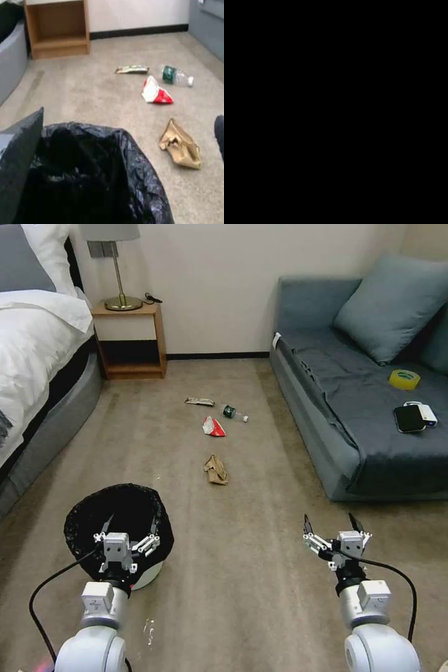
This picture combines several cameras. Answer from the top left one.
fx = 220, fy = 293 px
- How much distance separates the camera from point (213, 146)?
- 75.6 centimetres
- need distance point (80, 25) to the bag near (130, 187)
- 158.2 centimetres
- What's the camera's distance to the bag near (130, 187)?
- 27.5 centimetres
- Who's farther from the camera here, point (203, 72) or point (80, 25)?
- point (80, 25)
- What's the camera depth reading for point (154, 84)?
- 101.2 centimetres
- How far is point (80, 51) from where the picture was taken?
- 159.2 centimetres
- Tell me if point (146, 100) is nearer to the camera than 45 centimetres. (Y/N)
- N
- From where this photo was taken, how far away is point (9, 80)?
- 112.7 centimetres
